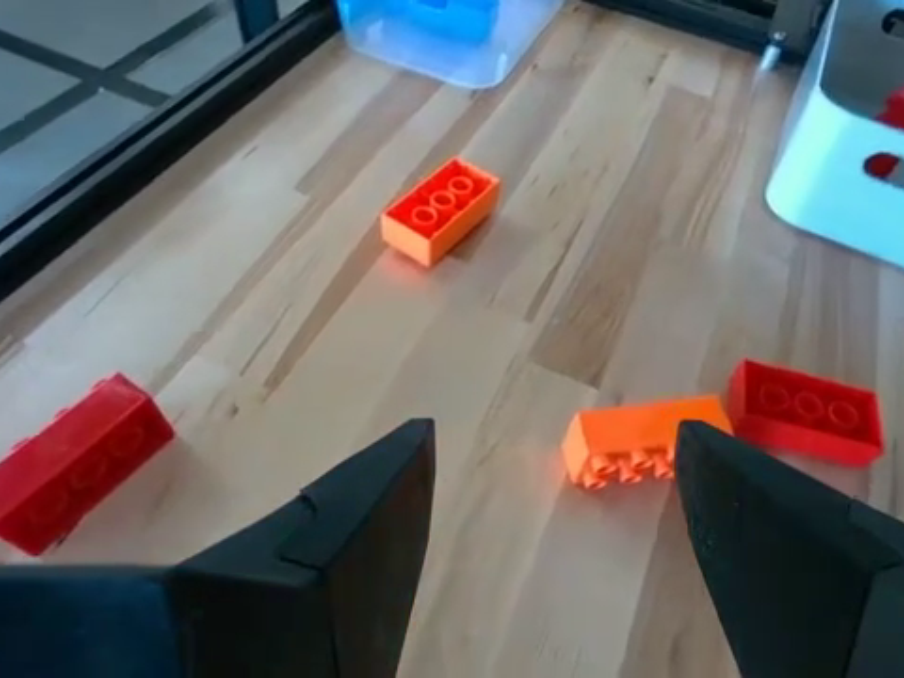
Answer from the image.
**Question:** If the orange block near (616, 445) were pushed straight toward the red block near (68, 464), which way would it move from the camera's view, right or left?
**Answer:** left

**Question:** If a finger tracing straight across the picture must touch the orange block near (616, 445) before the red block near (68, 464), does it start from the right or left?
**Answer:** right

